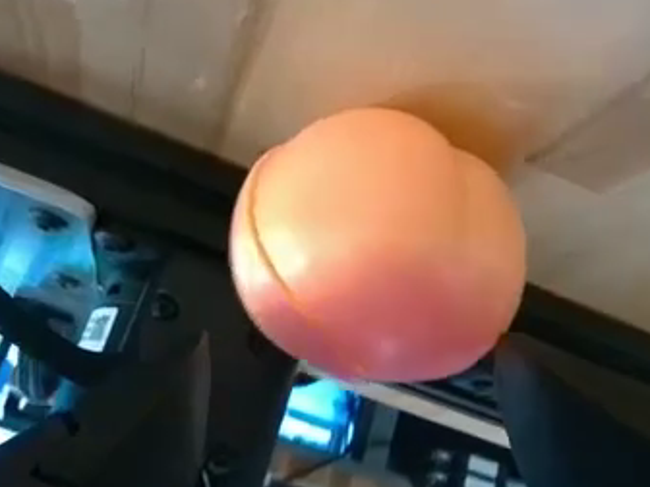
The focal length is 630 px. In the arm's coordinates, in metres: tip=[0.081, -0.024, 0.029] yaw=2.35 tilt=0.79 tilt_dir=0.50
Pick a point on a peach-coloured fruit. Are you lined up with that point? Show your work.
Peach-coloured fruit: at (380, 244)
Spot straight below the gripper: (407, 145)
Gap right in the image ≈ 0.000 m
Gap up in the image ≈ 0.023 m, after correcting for the viewing angle (in raw pixels, the point is below the landing spot)
Image right, in the arm's axes = (cos(yaw), sin(yaw)) = (cos(2.35), sin(2.35)) = (-0.703, 0.711)
Image up, in the arm's axes = (-sin(yaw), cos(yaw)) = (-0.711, -0.703)
Move = gap right × image right + gap up × image up = 0.000 × (-0.703, 0.711) + 0.023 × (-0.711, -0.703) = (-0.016, -0.016) m
Target = tip + move = (0.081, -0.024) + (-0.016, -0.016) = (0.065, -0.040) m
Length of the move = √((-0.016)² + (-0.016)²) = 0.023 m
Lined up (within 0.02 m)? 0.023 ≥ 0.02, so no
